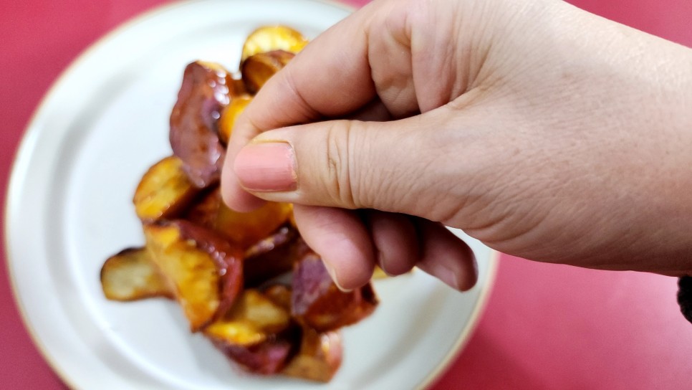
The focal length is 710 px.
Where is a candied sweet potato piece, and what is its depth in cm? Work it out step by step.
Position in the image: (200, 121)
Edge pixels: (196, 186), (203, 62)
Size in pixels = √((203 − 196)² + (186 − 62)²) = 124 px
Actual size ≈ 4.8 cm
Distance = focal length × actual size ÷ size in pixels = 710 × 4.8 ÷ 124 = 27.5 cm
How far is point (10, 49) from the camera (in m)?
0.323
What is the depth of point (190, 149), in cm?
27.5
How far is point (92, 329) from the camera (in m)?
0.275
